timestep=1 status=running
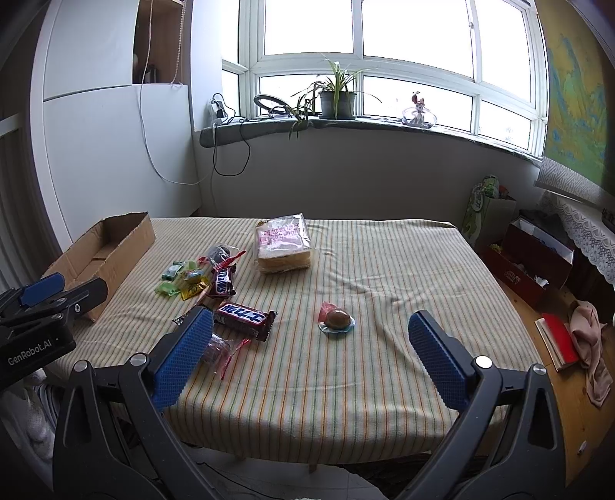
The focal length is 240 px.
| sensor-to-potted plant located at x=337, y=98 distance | 684 mm |
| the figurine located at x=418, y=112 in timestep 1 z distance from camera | 790 mm |
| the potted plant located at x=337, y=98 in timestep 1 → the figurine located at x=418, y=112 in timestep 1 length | 374 mm |
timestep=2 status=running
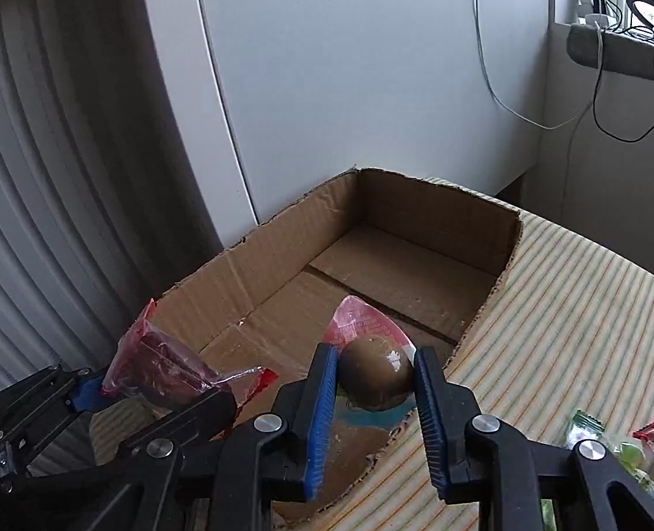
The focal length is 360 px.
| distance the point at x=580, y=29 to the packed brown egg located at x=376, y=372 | 672 mm |
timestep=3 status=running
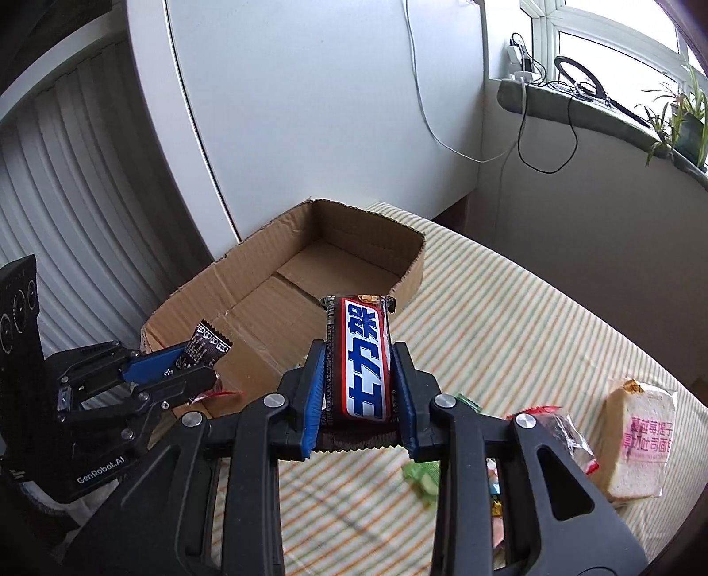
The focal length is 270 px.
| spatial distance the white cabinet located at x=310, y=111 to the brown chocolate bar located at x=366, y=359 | 292 mm |
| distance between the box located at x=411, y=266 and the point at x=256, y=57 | 261 mm |
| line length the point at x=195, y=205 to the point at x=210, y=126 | 81 mm |
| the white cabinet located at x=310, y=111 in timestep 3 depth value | 275 mm |
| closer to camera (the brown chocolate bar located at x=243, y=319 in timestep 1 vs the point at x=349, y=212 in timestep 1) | The brown chocolate bar located at x=243, y=319 in timestep 1 |
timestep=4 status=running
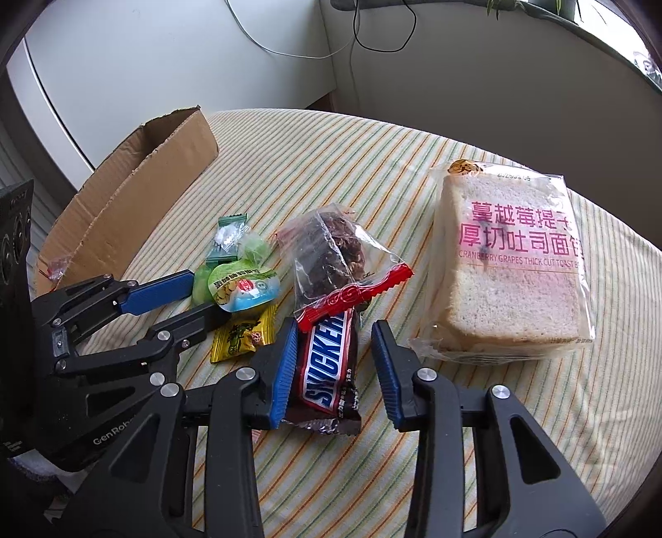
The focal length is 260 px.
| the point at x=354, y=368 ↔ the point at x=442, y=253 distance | 72 mm |
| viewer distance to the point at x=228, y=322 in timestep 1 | 242 mm |
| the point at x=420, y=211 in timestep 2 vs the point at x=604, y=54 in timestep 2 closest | The point at x=420, y=211 in timestep 2 |
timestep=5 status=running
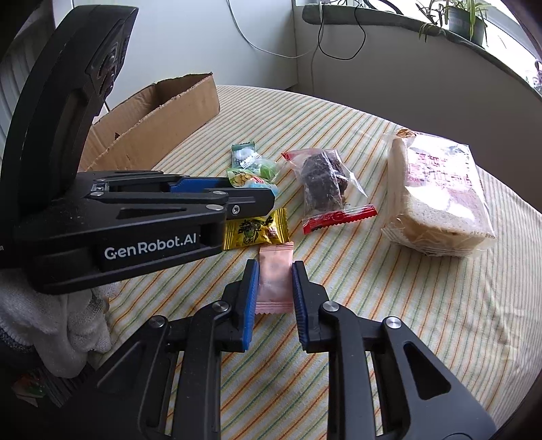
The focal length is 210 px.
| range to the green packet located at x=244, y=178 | 142 mm |
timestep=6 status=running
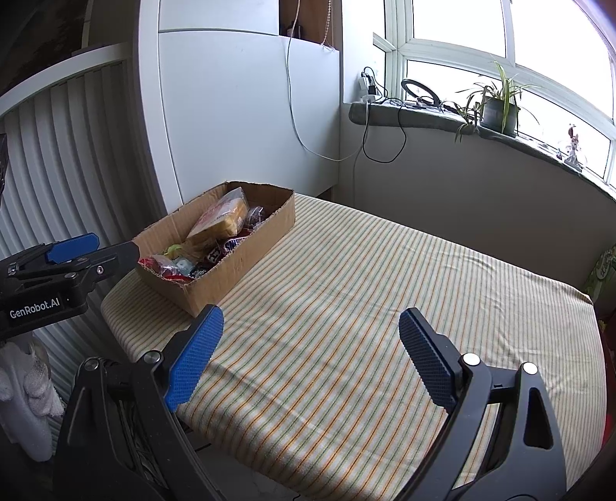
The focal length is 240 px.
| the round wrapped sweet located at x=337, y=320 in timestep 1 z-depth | 247 mm |
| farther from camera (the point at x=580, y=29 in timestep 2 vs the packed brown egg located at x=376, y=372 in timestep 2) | The point at x=580, y=29 in timestep 2 |
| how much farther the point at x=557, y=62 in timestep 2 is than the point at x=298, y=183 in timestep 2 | 162 mm |
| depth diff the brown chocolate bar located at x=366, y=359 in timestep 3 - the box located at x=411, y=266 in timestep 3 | -113 mm |
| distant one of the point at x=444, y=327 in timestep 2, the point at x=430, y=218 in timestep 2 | The point at x=430, y=218 in timestep 2 |
